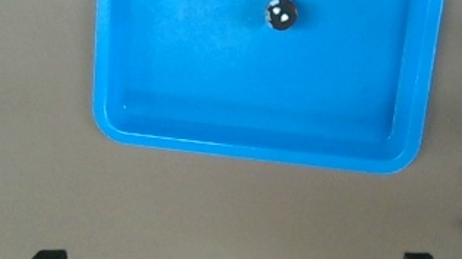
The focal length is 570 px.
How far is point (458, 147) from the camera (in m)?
0.597
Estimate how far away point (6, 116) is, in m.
0.614
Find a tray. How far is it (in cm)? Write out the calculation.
Pixel: (151, 109)
Endpoints: (97, 6), (436, 43)
Size in the image = √((436 − 97)² + (43 − 6)²) = 341 px
Actual size ≈ 33.6 cm
Depth = focal length × actual size ÷ size in the image = 570 × 33.6 ÷ 341 = 56.2 cm
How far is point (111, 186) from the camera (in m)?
0.624
